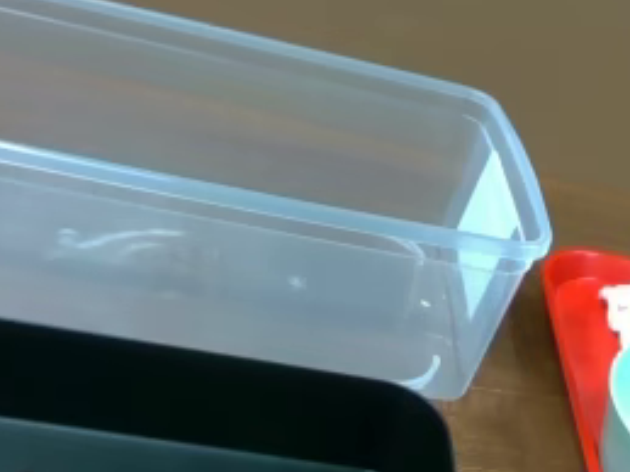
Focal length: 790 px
[request] how far the red tray seen at 602,426 from point 232,276
[millimeters]
[reply] Around 174 mm, point to point.
[request] Depth estimate for the red tray seen at 602,426, please. [millimeters]
[reply] About 335 mm.
[request] Check whether the distance from the camera to point 580,310 exceeds 310 mm. (yes/no)
[reply] yes
[request] Determine the distance from point 259,18 to point 220,195. [millimeters]
[reply] I get 313 mm.
